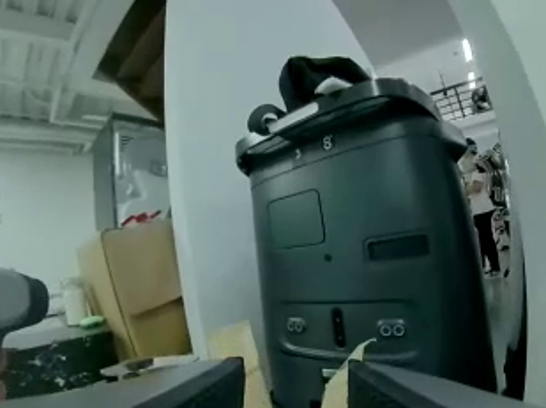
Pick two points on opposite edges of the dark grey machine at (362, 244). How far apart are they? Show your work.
True span: about 50.0 cm
Edge pixels: (258, 260), (472, 229)
Span in pixels = sqrt((472 - 258)^2 + (260 - 229)^2) = 216 px
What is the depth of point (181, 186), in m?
0.77
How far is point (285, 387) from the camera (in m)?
0.66
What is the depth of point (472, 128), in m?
4.55
